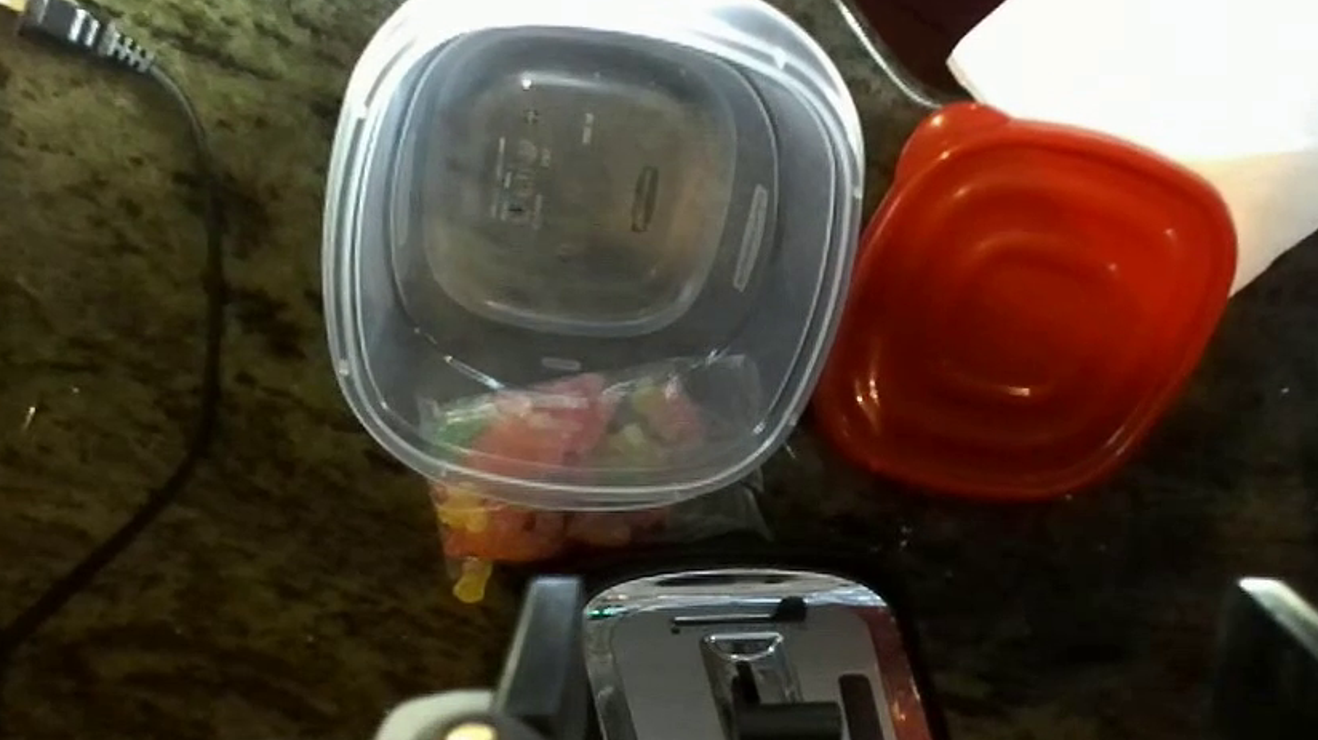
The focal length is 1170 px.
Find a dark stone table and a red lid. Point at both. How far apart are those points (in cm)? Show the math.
Dark stone table: at (39, 323), depth: about 42.4 cm
Red lid: at (1030, 304), depth: about 47.3 cm
Difference across the image: about 37.3 cm
Depth difference = 47.3 - 42.4 = 4.9 cm
Straight-line distance = sqrt(difference across the image^2 + depth difference^2) = sqrt(37.3^2 + 4.9^2) = 37.6 cm
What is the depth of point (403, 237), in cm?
39.2
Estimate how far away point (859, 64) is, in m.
0.419
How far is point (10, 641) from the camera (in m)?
0.500
